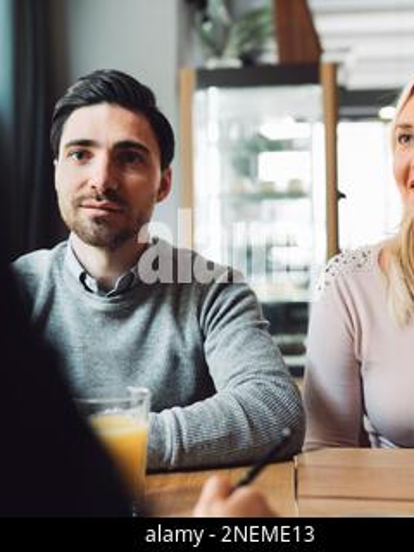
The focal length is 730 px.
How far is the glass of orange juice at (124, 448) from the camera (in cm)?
72.6
